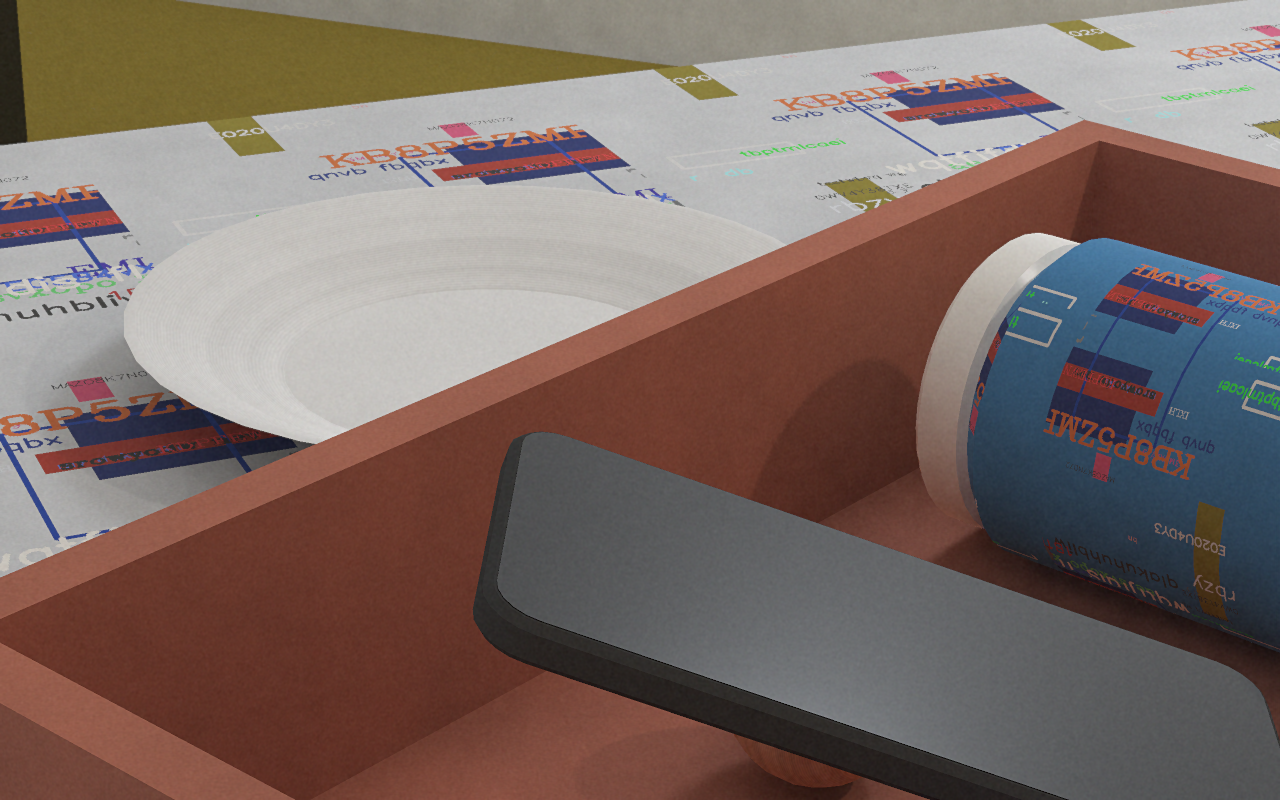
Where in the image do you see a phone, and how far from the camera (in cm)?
(847, 644), 47.3 cm

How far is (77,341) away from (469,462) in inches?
10.08

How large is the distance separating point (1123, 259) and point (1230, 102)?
0.41 meters

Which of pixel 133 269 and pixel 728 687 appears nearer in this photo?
pixel 728 687

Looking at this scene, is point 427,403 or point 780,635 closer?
point 780,635

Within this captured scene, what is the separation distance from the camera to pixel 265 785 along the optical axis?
1.438 ft

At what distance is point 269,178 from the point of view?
0.93 m

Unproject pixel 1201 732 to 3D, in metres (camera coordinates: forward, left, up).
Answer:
(0.491, -0.101, -0.060)

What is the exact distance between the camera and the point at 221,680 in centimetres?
53.6

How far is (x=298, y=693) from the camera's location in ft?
1.82

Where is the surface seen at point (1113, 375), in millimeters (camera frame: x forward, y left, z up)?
(614, -107, 6)

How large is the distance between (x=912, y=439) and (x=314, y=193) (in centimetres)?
28.3

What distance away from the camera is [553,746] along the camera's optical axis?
1.930 ft

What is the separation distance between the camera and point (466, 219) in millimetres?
848

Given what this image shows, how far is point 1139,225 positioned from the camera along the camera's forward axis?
2.443ft

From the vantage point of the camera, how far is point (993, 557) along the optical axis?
0.67m

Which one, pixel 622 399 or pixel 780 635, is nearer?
pixel 780 635

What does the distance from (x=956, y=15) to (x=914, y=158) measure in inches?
103.32
